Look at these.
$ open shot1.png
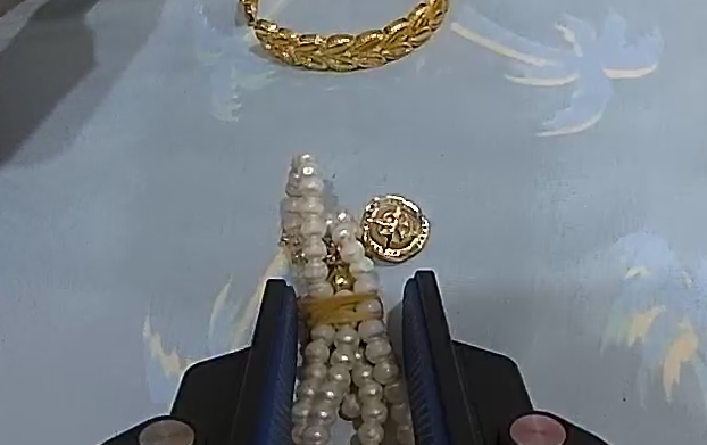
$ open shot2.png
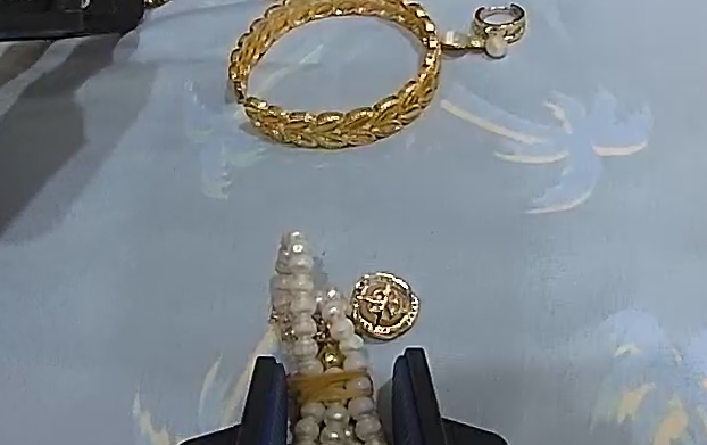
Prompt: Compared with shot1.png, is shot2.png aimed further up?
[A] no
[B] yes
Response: [B] yes

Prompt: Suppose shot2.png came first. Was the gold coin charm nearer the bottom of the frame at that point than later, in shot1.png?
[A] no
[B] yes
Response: [B] yes

